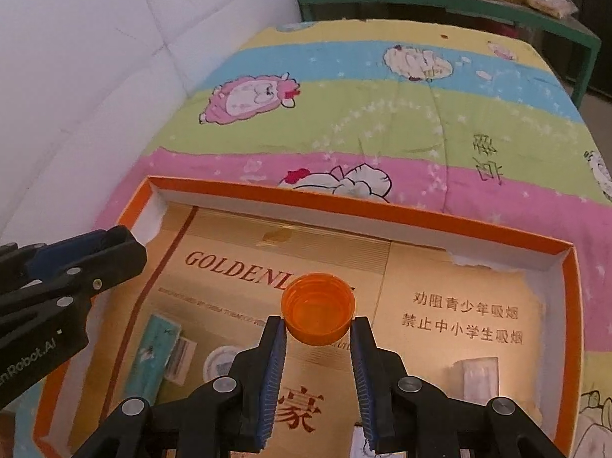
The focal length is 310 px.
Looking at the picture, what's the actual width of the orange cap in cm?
around 3.0 centimetres
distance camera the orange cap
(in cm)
around 12.9 centimetres
